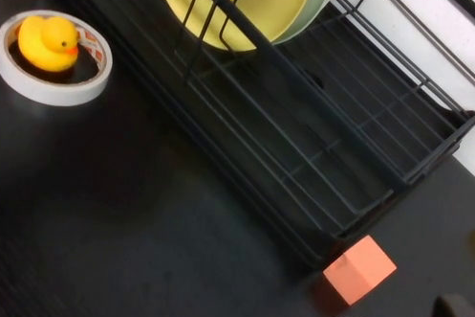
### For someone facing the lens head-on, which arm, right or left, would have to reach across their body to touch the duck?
Left.

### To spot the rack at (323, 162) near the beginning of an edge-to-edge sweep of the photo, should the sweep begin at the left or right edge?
Right.

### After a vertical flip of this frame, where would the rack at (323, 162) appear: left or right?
Right.

